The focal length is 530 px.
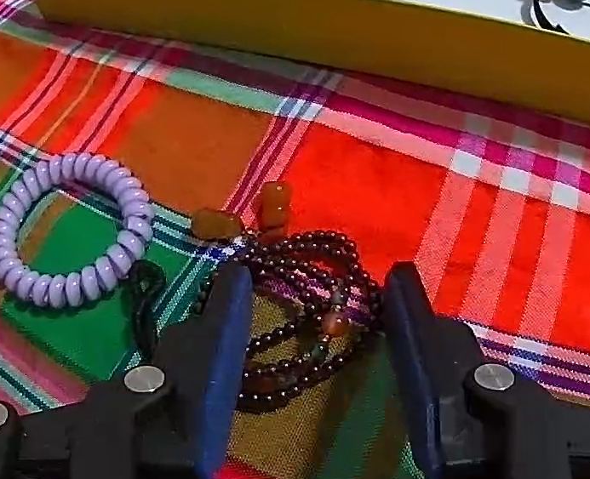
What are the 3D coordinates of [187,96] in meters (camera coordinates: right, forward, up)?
(-0.037, 0.170, 0.048)

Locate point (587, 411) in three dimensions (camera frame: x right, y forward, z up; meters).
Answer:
(0.047, 0.074, -0.031)

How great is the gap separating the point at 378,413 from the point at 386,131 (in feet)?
0.27

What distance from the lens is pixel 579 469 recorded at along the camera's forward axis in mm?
69

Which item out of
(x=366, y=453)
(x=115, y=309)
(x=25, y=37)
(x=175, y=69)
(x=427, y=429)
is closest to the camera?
(x=427, y=429)

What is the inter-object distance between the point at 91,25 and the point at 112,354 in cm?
14.0

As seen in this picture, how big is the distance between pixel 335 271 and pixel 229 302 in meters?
0.04

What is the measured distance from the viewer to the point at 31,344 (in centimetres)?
13.1

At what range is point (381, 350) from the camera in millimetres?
123

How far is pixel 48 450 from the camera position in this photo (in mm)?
71

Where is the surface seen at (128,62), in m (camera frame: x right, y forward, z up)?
(-0.063, 0.182, 0.065)

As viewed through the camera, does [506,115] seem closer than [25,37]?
Yes

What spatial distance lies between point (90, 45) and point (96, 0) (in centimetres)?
1.9

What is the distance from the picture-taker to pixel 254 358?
125 mm

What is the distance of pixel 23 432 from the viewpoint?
73mm

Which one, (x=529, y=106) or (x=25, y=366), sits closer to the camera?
(x=25, y=366)

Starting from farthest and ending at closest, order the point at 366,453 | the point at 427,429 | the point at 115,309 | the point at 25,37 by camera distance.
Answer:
the point at 25,37 → the point at 115,309 → the point at 366,453 → the point at 427,429

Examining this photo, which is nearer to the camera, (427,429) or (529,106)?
(427,429)

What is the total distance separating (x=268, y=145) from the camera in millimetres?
156

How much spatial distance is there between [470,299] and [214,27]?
0.12 meters

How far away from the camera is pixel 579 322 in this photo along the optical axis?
4.65 inches

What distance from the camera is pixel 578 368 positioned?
0.11 m
